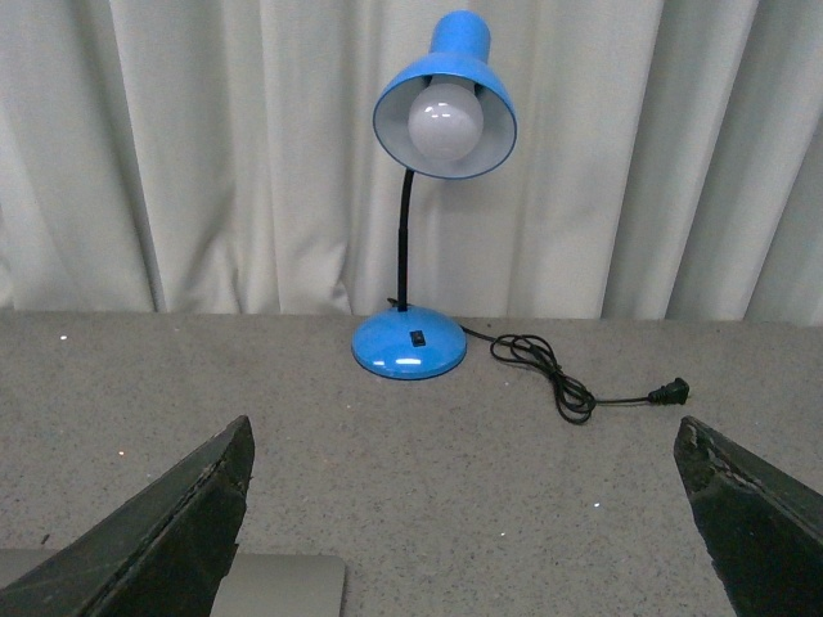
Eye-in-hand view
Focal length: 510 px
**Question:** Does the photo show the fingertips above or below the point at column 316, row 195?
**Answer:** Below

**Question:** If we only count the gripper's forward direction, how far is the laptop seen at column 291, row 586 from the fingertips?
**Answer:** 135 millimetres

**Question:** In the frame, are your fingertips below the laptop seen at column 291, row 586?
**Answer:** No

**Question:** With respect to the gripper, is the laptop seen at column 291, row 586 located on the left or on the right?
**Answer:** Left

